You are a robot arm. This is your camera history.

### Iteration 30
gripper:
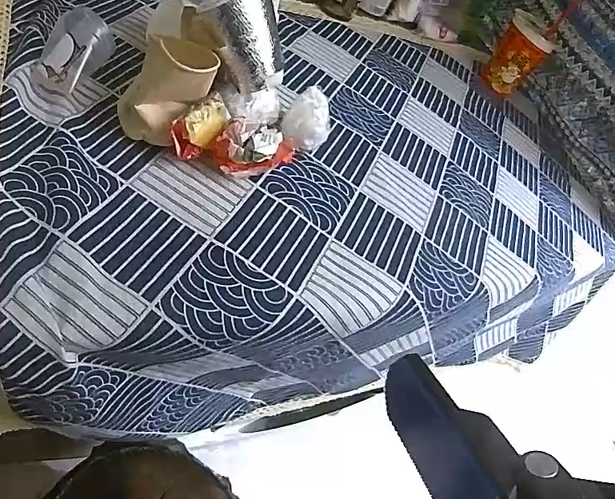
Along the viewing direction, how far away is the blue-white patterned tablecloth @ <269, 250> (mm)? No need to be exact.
376 mm

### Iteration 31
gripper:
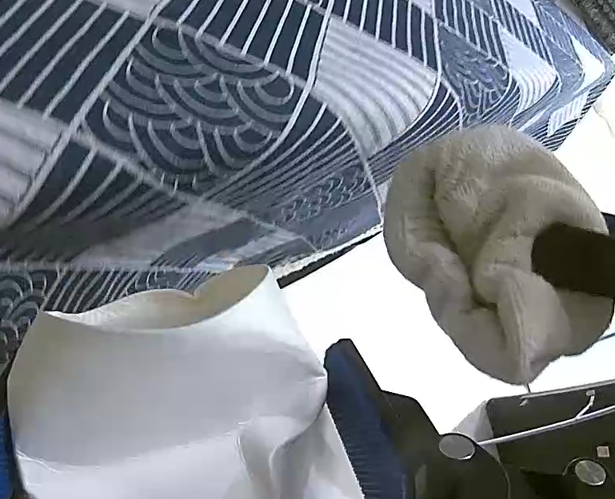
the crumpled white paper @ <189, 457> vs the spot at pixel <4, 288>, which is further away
the spot at pixel <4, 288>
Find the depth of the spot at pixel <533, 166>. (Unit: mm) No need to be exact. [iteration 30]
680 mm
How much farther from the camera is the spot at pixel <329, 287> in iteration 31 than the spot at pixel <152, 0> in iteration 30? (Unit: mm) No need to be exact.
731 mm
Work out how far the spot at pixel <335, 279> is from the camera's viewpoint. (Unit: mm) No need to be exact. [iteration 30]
390 mm
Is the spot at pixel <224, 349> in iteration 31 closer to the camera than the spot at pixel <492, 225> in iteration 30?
yes
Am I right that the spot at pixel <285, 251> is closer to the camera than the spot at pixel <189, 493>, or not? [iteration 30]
yes
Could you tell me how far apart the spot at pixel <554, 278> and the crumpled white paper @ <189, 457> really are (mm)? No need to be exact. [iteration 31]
104 mm
